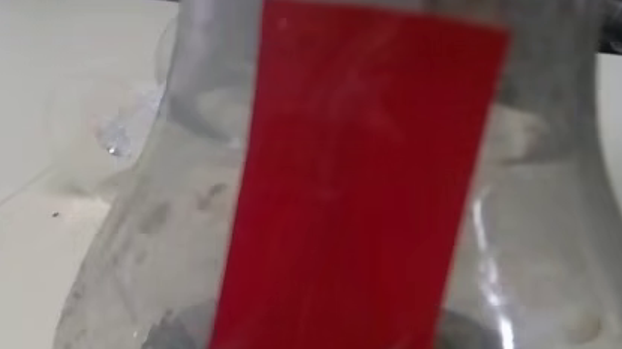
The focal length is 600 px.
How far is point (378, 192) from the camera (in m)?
0.10
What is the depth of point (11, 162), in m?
0.37
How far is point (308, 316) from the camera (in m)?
0.09
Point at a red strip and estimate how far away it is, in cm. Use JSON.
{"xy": [373, 96], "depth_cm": 10.1}
